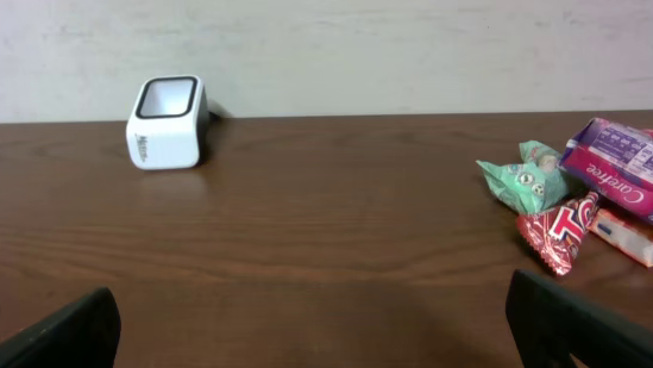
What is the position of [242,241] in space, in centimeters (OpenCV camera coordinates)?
(-8.2, 5.5, 37.1)

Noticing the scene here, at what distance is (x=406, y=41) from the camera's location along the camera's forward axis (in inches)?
21.66

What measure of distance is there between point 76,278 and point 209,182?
175 mm

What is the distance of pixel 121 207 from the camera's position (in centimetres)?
41.9

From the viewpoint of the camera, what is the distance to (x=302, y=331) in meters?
0.29

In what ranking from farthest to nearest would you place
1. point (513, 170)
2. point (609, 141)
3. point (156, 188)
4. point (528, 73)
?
point (528, 73)
point (156, 188)
point (513, 170)
point (609, 141)

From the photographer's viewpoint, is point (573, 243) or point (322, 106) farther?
point (322, 106)

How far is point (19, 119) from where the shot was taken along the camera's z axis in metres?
0.63

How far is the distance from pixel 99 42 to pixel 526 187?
1.991ft

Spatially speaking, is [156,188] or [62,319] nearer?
[62,319]

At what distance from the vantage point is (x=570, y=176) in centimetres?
38.7

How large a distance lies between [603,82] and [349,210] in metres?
0.45

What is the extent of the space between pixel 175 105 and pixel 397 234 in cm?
32.2

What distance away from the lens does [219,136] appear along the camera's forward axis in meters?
0.56

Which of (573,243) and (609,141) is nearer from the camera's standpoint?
(573,243)

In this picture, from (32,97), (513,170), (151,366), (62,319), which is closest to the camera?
(62,319)

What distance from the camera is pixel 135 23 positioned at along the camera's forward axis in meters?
0.54

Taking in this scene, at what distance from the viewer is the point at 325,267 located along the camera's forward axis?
34.1 centimetres

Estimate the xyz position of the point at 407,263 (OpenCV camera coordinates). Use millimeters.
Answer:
(70, 69, 343)

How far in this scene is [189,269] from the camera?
339mm

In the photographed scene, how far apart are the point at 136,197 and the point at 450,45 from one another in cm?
46.5

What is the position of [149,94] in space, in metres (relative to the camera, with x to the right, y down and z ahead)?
(-0.237, -0.119, 0.497)

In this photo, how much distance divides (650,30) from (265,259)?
1.947 feet
